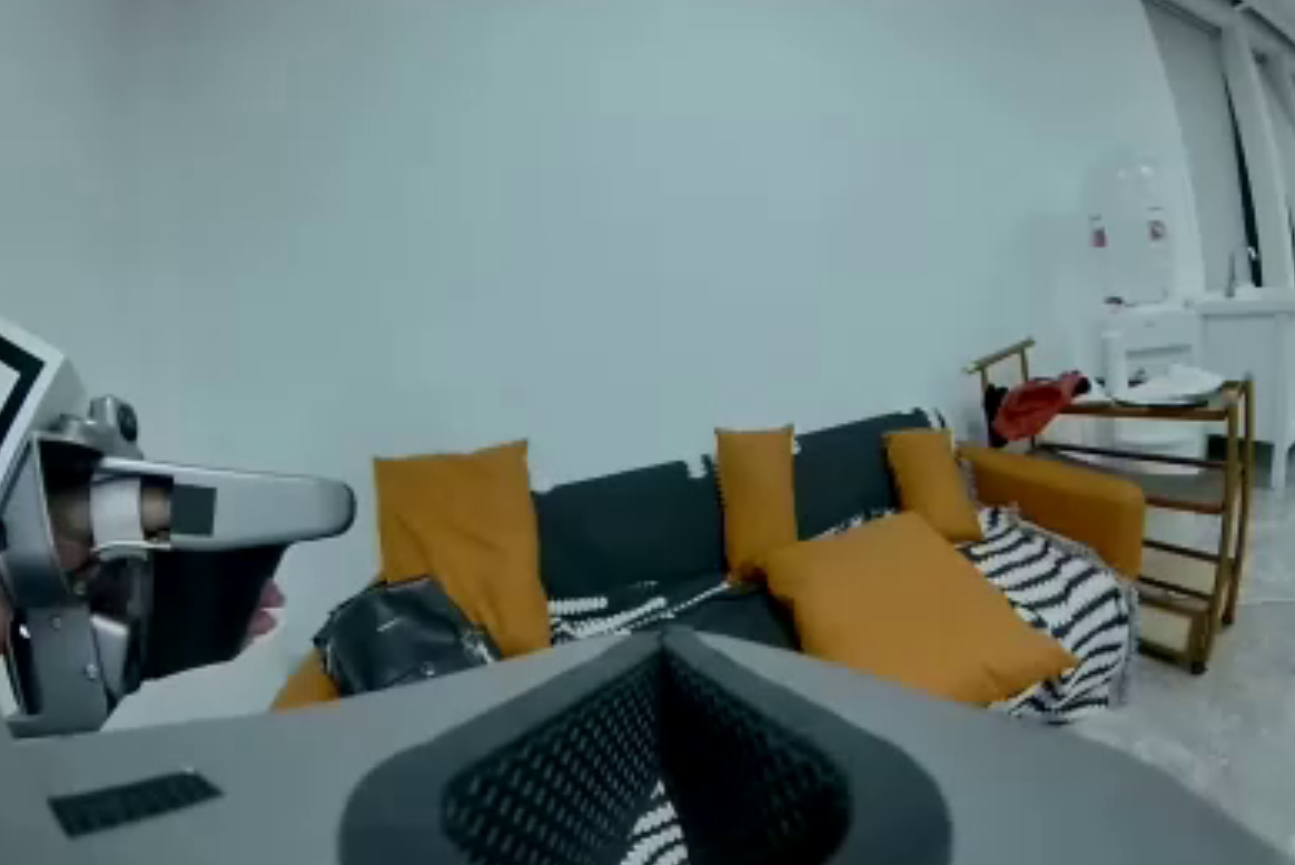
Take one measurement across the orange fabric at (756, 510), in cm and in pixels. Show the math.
Real size ≈ 32.7 cm
Edges: (753, 433), (759, 574)
Size in the image = √((759 - 753)² + (574 - 433)²) = 141 px
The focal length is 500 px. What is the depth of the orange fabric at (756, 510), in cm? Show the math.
Depth = focal length · real size / size in the image = 500 · 32.7 / 141 = 116.0 cm
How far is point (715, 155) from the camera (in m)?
1.277
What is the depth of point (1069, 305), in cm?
147.9
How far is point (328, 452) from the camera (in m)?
1.151
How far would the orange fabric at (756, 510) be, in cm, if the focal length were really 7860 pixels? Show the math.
Depth = focal length · real size / size in the image = 7860 · 32.7 / 141 = 1822.9 cm
